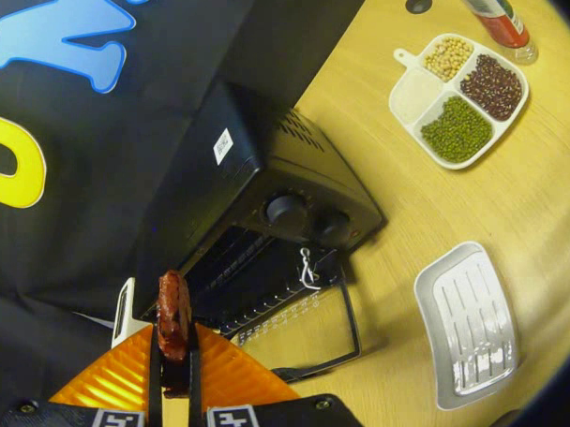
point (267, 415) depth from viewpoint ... 6.6 cm
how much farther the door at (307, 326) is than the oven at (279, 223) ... 9.7 cm
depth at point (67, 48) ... 33.2 cm
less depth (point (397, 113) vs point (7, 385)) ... point (397, 113)
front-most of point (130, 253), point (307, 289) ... point (307, 289)
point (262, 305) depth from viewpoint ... 38.4 cm
